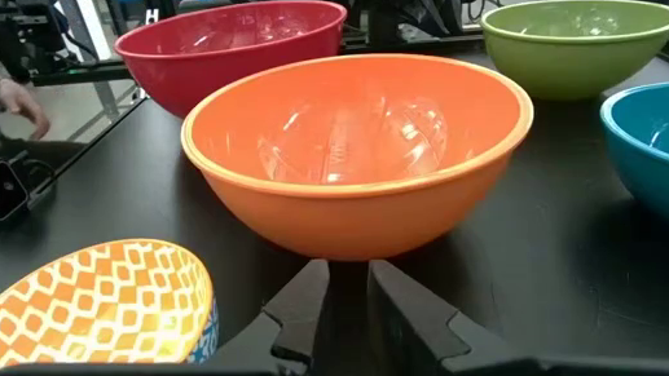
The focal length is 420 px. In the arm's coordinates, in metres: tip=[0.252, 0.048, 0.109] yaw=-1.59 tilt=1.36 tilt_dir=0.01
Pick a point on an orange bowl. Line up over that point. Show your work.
Orange bowl: at (357, 147)
Going straight down, the gripper lands: below the picture
Gap right in the picture ≈ 0.028 m
Gap up in the picture ≈ 0.248 m
Picture right, in the arm's axes = (cos(yaw), sin(yaw)) = (cos(-1.59), sin(-1.59)) = (-0.019, -1.000)
Picture up, in the arm's axes = (-sin(yaw), cos(yaw)) = (1.000, -0.019)
Move = gap right * picture right + gap up * picture up = 0.028 * (-0.019, -1.000) + 0.248 * (1.000, -0.019) = (0.247, -0.033) m
Target = tip + move = (0.252, 0.048) + (0.247, -0.033) = (0.499, 0.015) m
Length of the move = sqrt(0.247^2 + (-0.033)^2) = 0.249 m
Lined up before the move (within 0.02 m)? 0.249 >= 0.02, so no
